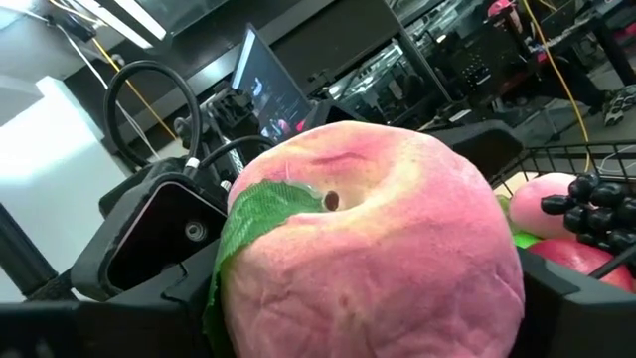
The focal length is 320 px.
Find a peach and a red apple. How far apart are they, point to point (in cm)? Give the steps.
Peach: at (381, 278), depth ~ 5.8 cm
Red apple: at (579, 257), depth ~ 21.7 cm
Gap in the image plane ~ 16.7 cm
Depth gap = 21.7 - 5.8 = 15.9 cm
Straight-line distance = sqrt(gap in the image plane**2 + depth gap**2) = sqrt(16.7**2 + 15.9**2) = 23.1 cm
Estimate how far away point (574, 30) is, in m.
2.030
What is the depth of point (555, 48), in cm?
201.3
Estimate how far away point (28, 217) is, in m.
2.797
